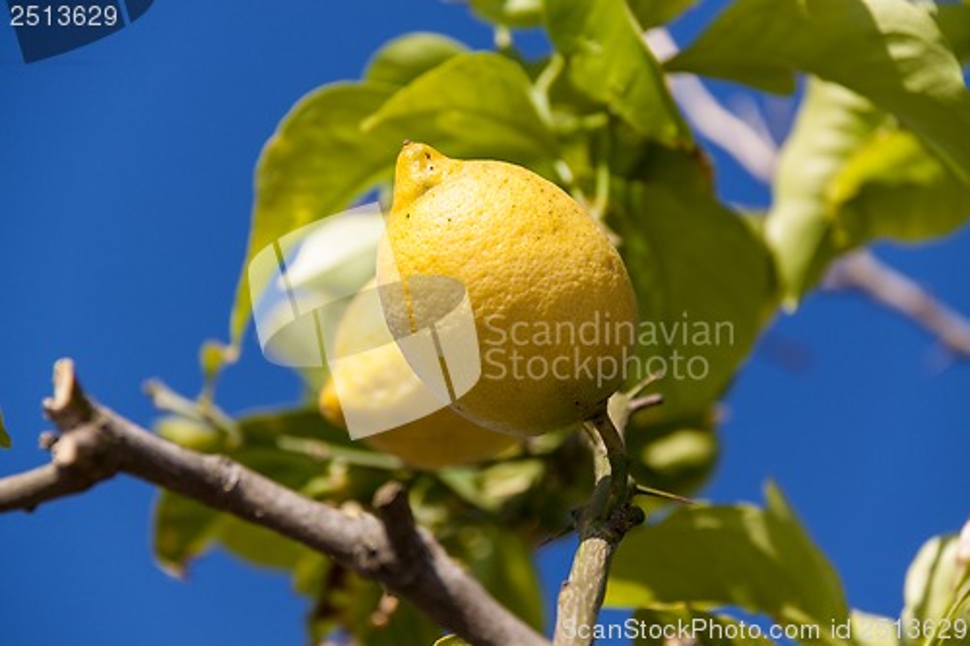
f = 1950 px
Estimate the actual length of the lemon at (x=515, y=288). (Unit: cm) -> 8.3
Could you tell me the width of the lemon at (x=515, y=288)? (Unit: cm) -> 5.9
I want to know how far the lemon at (x=515, y=288) is from the camera. (Unit: cm) -> 50.0
